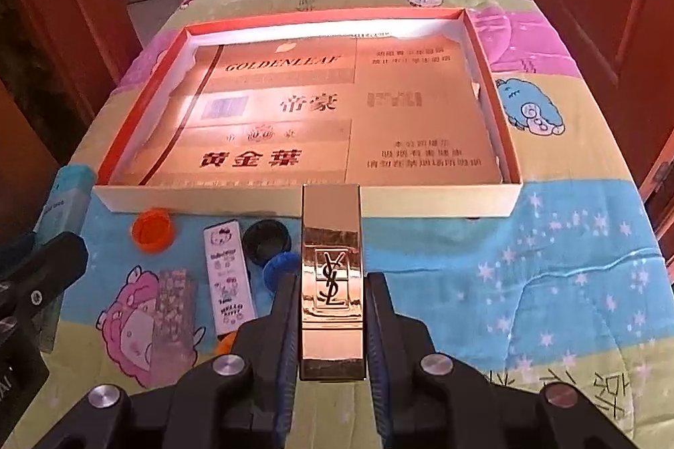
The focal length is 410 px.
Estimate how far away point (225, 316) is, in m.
0.22
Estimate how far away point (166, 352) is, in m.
0.20
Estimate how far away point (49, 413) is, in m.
0.19
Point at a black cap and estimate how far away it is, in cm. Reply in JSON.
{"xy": [265, 238], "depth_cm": 25.3}
